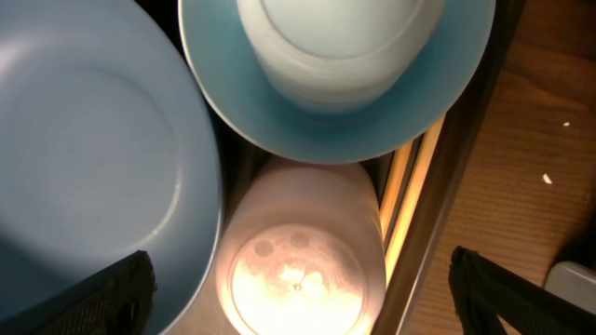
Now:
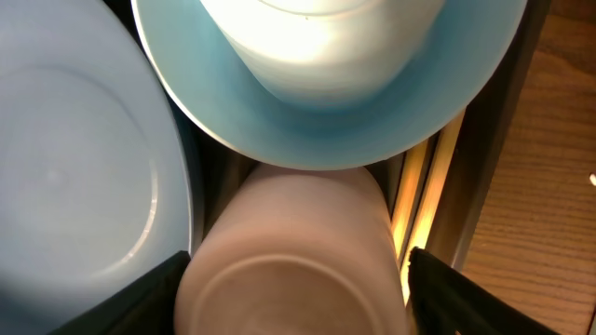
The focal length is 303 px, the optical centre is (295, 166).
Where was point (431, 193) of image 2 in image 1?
[414, 185]
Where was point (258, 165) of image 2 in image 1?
[270, 157]
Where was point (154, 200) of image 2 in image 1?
[178, 186]
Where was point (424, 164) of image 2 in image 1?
[409, 160]
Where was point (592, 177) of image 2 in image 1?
[545, 176]
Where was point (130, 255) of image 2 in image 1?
[155, 232]
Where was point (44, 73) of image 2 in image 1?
[84, 72]
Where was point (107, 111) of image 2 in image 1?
[139, 107]
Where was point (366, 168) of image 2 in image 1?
[360, 163]
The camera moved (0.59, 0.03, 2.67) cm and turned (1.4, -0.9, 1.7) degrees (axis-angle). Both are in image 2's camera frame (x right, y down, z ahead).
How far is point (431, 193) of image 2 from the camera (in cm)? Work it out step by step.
Match in image 1: (414, 185)
Lens distortion: small
Corrected for the turn = (414, 185) rotated by (-1.4, 0.9, -1.7) degrees = (420, 189)
Disparity in x = 420 - 431 = -11 px
Pixels from centre = 420 - 295 = 125 px
Depth = (focal length * move right - pixels from centre * move ahead) / disparity = (303 * 0.59 - 125 * 2.67) / (-11) = (178.77 - 333.75) / (-11) = -154.98 / (-11) = 14.1 cm
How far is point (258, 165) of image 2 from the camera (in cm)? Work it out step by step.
Match in image 1: (270, 157)
Lens distortion: small
Corrected for the turn = (270, 157) rotated by (-1.4, 0.9, -1.7) degrees = (275, 165)
Disparity in x = 275 - 258 = 17 px
Pixels from centre = 275 - 295 = -20 px
Depth = (focal length * move right - pixels from centre * move ahead) / disparity = (303 * 0.59 - (-20) * 2.67) / 17 = (178.77 - (-53.4)) / 17 = 232.17 / 17 = 13.7 cm
